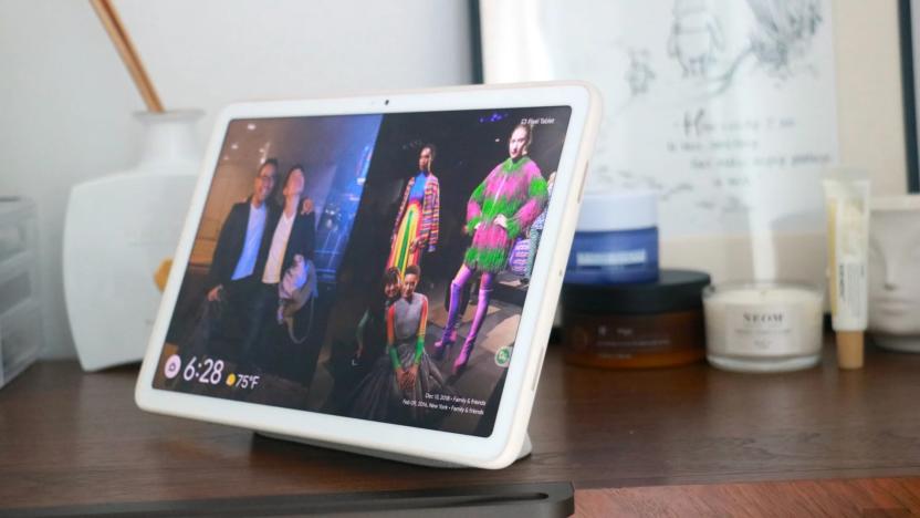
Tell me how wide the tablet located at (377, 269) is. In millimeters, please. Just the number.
273
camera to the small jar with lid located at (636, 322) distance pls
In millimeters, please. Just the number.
1052
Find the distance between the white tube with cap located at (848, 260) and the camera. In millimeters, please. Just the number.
1031
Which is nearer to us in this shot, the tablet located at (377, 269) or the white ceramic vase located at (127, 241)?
tablet
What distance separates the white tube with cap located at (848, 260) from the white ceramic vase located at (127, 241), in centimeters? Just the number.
45.4
